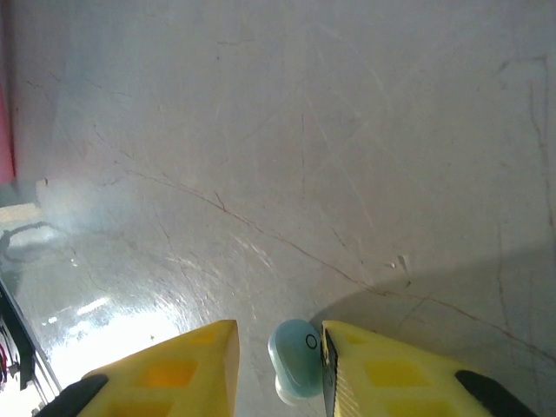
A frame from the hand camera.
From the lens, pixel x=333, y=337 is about 7.9 centimeters away.
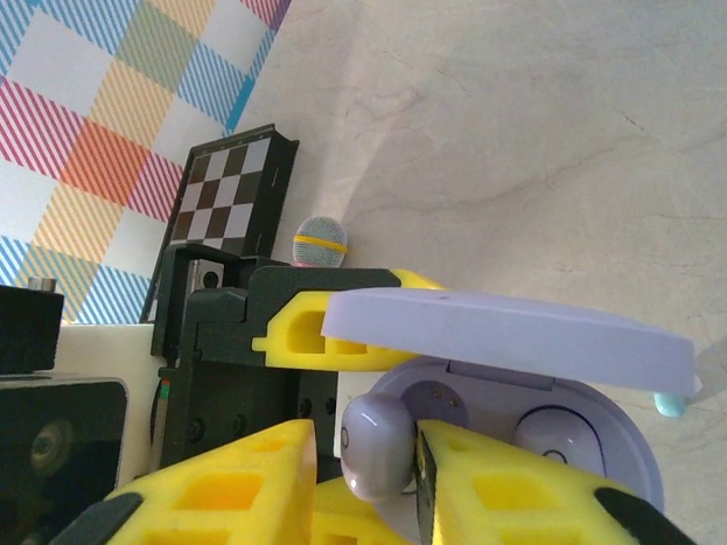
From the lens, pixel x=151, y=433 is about 12.5 centimeters away.
